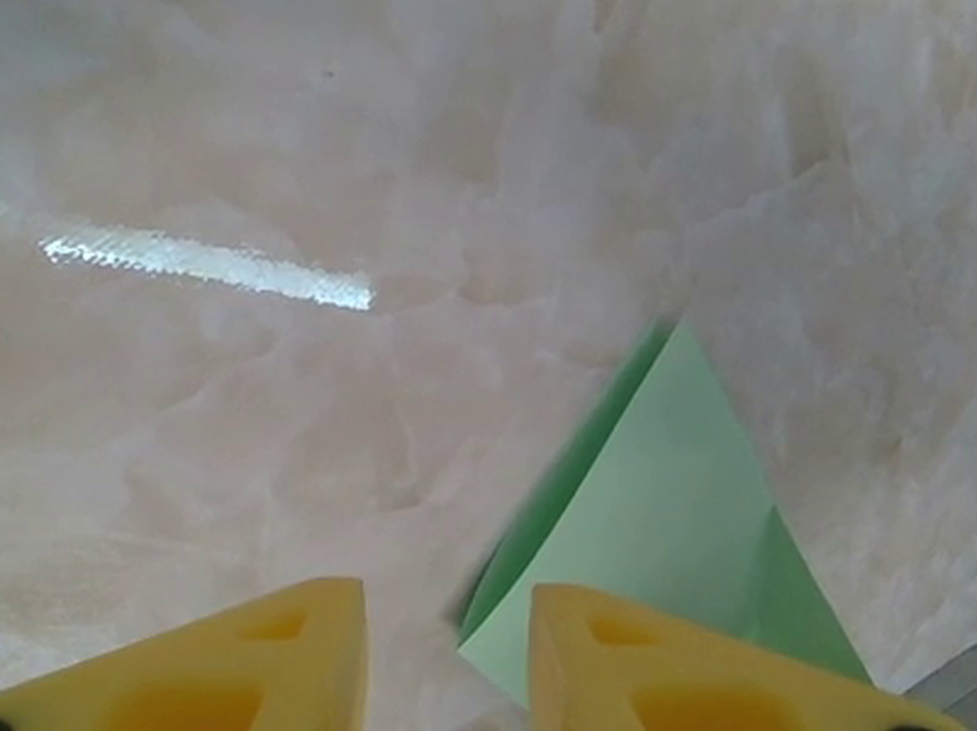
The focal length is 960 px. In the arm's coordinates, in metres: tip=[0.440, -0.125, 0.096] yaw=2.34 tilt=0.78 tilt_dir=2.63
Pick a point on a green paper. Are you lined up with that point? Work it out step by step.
Green paper: pixel (656, 512)
Going straight down, the gripper lands at: (103, 403)
Offset right in the picture: about 0.145 m
Offset up in the picture: about -0.068 m
Picture right, in the arm's axes = (cos(yaw), sin(yaw)) = (cos(2.34), sin(2.34)) = (-0.696, 0.718)
Picture up, in the arm's axes = (-sin(yaw), cos(yaw)) = (-0.718, -0.696)
Move = offset right * picture right + offset up * picture up = 0.145 * (-0.696, 0.718) + (-0.068) * (-0.718, -0.696) = (-0.052, 0.151) m
Target = tip + move = (0.440, -0.125) + (-0.052, 0.151) = (0.388, 0.026) m
Distance to move = sqrt((-0.052)^2 + 0.151^2) = 0.160 m
Lined up (within 0.02 m)? 0.160 >= 0.02, so no
